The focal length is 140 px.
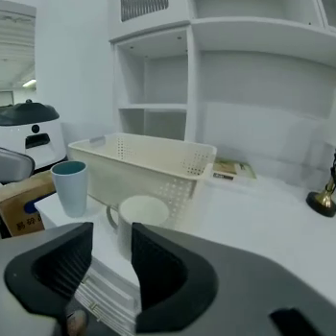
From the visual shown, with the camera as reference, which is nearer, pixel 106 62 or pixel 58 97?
pixel 106 62

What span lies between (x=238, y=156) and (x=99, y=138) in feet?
1.918

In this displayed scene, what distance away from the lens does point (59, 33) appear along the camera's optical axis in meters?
0.672

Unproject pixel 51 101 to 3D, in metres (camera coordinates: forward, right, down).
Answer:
(0.951, -1.035, -0.628)

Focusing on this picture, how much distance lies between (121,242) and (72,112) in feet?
3.596

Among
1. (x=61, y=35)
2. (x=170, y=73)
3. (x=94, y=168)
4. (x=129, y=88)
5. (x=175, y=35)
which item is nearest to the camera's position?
(x=94, y=168)

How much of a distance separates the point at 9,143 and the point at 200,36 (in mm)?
1007

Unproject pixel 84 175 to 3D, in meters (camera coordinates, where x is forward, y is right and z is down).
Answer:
(0.256, -0.165, 0.017)

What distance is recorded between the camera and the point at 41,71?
874 mm

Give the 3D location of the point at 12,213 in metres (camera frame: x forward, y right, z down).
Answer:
(0.366, -0.616, 0.221)

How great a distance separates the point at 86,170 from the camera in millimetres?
260

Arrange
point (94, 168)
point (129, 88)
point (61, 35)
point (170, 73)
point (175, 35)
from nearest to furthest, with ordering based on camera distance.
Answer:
1. point (94, 168)
2. point (175, 35)
3. point (129, 88)
4. point (170, 73)
5. point (61, 35)

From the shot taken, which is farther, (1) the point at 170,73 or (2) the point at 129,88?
(1) the point at 170,73

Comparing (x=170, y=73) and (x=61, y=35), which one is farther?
(x=61, y=35)

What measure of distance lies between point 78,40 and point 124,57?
0.677 meters

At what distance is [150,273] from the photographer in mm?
89

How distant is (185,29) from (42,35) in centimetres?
156.8

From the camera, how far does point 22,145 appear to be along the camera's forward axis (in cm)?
51.3

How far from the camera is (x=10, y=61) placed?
1583mm

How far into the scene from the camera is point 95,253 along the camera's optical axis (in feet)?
0.723

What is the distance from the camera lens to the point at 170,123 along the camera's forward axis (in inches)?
27.63

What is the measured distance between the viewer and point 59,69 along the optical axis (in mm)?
804

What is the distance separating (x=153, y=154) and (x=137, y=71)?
393 millimetres
